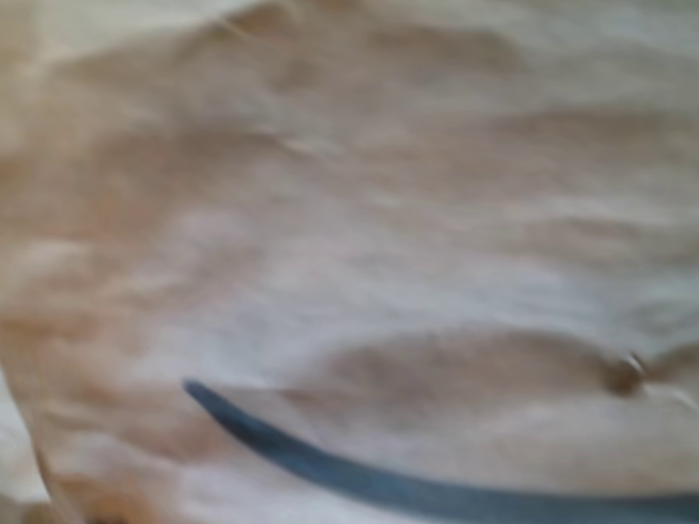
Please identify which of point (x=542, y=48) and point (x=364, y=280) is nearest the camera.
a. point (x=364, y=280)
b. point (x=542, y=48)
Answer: b. point (x=542, y=48)
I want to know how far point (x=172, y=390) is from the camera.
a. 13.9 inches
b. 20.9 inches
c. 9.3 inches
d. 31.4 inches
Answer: a. 13.9 inches
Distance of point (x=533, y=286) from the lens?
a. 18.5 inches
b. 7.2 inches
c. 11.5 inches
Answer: c. 11.5 inches
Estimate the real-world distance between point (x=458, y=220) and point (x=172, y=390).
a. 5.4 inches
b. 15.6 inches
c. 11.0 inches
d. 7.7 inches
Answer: a. 5.4 inches
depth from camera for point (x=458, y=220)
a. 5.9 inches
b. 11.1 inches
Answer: b. 11.1 inches
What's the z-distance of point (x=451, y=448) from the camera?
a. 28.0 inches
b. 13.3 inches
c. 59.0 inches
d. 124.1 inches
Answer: b. 13.3 inches
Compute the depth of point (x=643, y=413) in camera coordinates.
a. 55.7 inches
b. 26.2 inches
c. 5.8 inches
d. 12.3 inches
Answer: d. 12.3 inches
